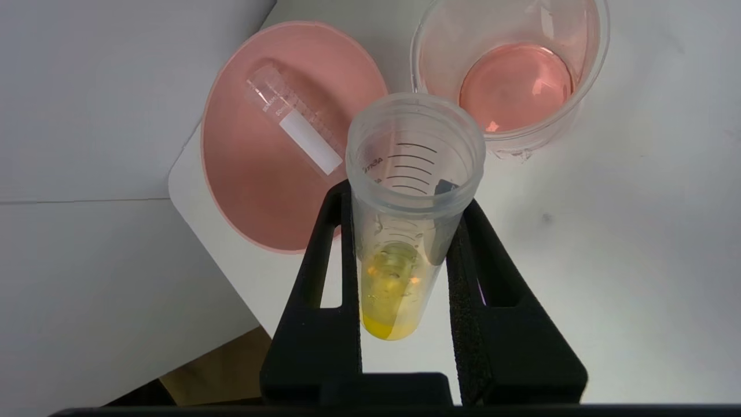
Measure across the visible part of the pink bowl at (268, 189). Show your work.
True span ≈ 14.8 cm
Edge pixels: (229, 222), (333, 27)
Span in pixels = √((333 − 229)² + (222 − 27)²) = 221 px
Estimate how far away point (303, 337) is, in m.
0.073
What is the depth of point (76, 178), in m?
0.317
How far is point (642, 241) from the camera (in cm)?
22.8
